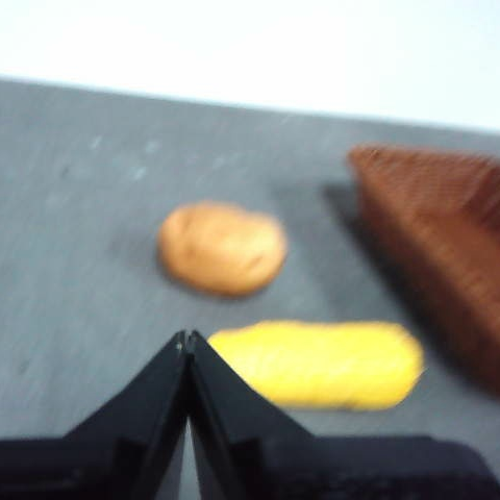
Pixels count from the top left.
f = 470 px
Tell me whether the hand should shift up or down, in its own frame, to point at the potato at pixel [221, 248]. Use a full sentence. To aim directly at the potato at pixel [221, 248], the end effector must shift, in its own frame, down.
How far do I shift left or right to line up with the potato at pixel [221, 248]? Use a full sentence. The lateral shift required before the jaws line up with the potato at pixel [221, 248] is 2.3 cm right.
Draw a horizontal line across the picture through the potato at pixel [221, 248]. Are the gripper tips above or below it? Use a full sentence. In the picture, the gripper tips are below the potato at pixel [221, 248].
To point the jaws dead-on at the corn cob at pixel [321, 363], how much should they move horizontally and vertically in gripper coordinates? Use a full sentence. The alignment correction needed for the corn cob at pixel [321, 363] in gripper coordinates is 7.4 cm right and 7.8 cm down.
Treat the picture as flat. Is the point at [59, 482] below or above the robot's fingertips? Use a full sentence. The point at [59, 482] appears below the robot's fingertips in the picture.
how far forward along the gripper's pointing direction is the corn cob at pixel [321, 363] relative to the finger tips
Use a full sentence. The forward distance from the fingertips along the tool axis to the corn cob at pixel [321, 363] is 10.9 cm.
